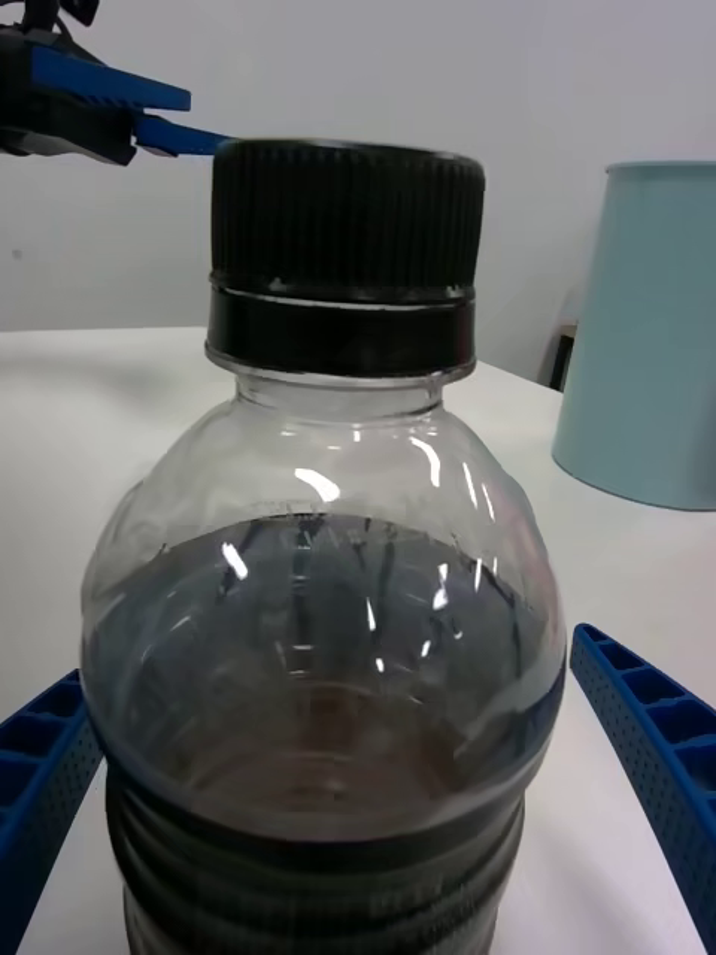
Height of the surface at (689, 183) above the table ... 209 millimetres.
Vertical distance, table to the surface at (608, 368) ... 89 millimetres.
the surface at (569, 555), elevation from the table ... 0 millimetres.
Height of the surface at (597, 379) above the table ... 79 millimetres.
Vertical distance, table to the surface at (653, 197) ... 200 millimetres.
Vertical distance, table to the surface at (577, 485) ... 0 millimetres.
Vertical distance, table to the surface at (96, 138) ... 215 millimetres.
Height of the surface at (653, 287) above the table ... 148 millimetres.
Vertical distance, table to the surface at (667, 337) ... 118 millimetres.
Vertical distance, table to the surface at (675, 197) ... 201 millimetres.
